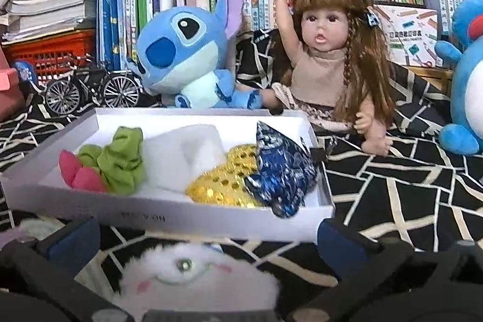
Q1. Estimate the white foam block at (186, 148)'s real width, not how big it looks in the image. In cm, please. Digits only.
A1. 8

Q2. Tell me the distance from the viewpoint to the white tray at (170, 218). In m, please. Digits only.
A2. 0.27

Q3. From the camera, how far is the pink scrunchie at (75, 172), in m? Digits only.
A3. 0.30

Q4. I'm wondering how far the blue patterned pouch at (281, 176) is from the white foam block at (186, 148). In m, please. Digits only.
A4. 0.10

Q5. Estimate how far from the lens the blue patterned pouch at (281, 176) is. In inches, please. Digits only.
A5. 10

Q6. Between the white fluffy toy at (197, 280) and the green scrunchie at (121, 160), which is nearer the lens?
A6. white fluffy toy

